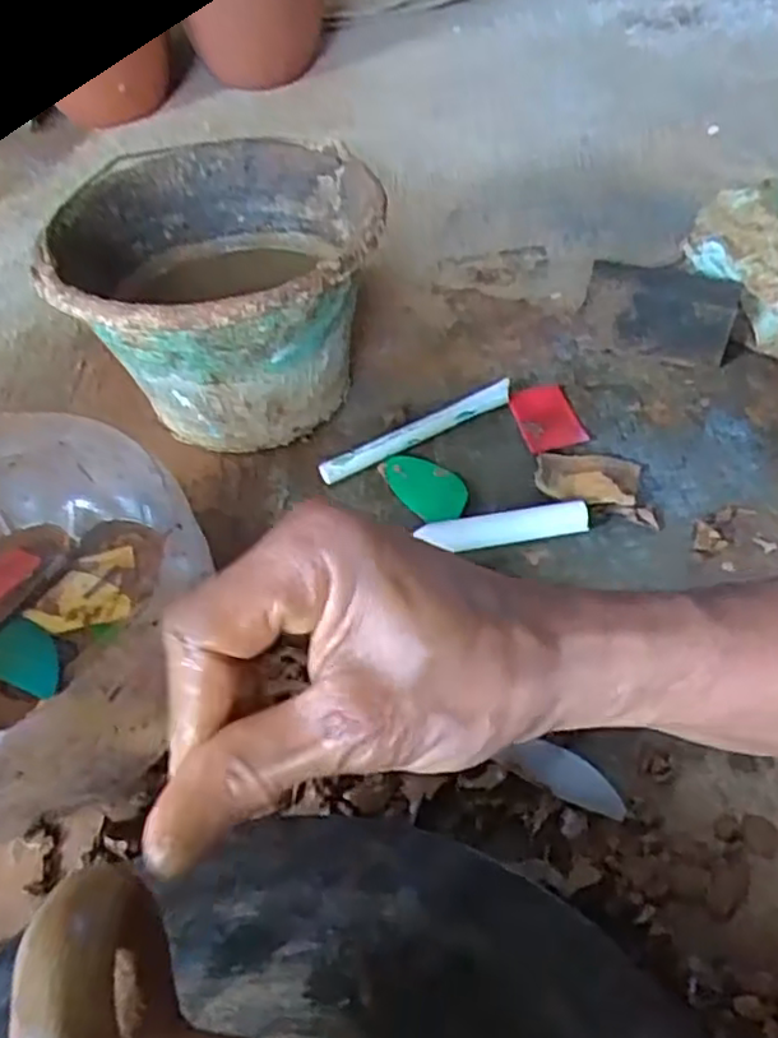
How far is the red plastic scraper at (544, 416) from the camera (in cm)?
65.3
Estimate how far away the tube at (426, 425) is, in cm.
64.7
